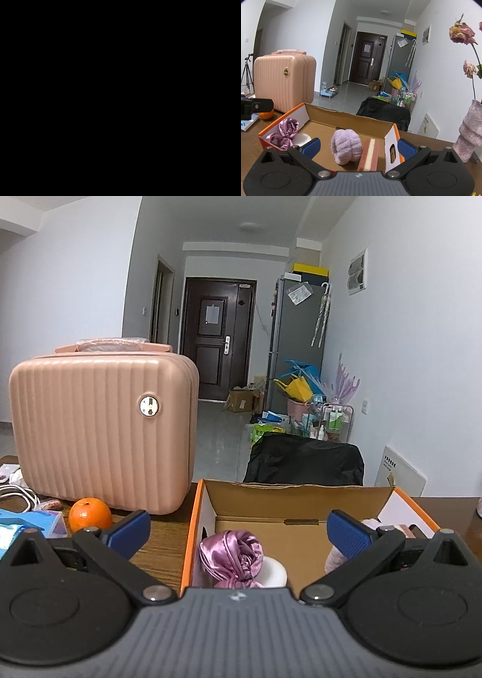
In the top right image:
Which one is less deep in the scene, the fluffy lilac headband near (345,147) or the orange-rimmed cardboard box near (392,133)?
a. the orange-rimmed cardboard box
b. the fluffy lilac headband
b
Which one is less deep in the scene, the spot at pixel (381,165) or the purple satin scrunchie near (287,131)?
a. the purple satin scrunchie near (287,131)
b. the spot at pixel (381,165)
a
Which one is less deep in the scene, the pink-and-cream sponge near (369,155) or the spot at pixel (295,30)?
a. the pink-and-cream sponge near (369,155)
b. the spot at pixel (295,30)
a
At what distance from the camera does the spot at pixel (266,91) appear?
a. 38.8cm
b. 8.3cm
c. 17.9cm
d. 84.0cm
a
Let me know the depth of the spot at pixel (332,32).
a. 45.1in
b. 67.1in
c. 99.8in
c
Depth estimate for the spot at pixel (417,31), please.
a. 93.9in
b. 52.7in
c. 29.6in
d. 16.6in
a
